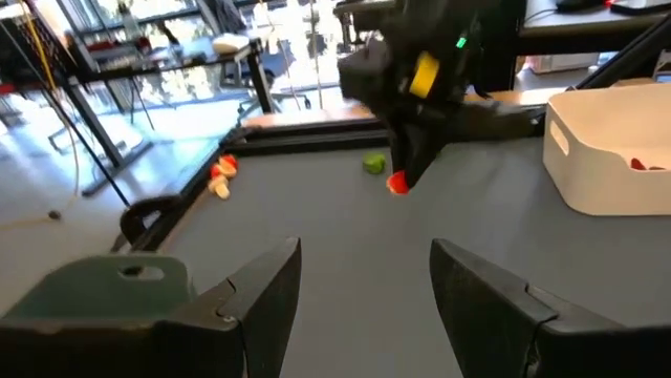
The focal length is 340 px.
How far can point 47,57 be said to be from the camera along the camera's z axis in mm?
1655

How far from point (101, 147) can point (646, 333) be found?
3.15 meters

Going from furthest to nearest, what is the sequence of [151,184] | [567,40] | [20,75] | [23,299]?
[151,184] → [20,75] → [567,40] → [23,299]

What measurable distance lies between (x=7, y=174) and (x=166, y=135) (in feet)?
4.22

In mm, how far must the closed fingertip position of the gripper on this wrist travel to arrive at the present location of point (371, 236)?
265

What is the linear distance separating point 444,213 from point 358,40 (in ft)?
2.11

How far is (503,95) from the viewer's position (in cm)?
59.0

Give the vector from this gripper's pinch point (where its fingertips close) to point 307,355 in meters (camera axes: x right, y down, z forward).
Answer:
(-0.036, 0.115, 0.167)

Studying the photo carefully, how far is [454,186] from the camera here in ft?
1.36

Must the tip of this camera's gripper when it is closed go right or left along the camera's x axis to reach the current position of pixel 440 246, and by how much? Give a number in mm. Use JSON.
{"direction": "right", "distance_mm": 19}

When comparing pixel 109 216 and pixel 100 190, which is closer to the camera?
pixel 109 216

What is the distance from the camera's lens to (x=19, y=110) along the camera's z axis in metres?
3.25

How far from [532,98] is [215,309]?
621 mm

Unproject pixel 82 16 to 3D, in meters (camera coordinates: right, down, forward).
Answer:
(-2.222, -1.522, 2.911)

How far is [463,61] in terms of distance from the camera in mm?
260

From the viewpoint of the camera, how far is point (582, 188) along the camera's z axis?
0.33 m

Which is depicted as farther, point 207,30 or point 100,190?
point 207,30

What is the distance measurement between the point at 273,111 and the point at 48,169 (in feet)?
6.55

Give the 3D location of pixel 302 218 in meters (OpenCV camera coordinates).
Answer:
(-0.044, 0.033, 0.417)

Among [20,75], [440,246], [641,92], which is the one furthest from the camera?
[20,75]

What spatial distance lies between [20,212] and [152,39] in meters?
1.46

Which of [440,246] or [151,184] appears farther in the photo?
[151,184]

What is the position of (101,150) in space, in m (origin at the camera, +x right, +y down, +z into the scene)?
(-1.813, -0.316, 2.566)

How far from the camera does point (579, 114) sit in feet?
1.31

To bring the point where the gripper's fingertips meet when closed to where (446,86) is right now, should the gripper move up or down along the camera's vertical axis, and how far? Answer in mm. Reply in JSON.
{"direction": "up", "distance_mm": 102}

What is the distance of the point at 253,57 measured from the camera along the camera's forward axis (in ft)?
6.24

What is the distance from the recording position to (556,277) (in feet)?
0.96
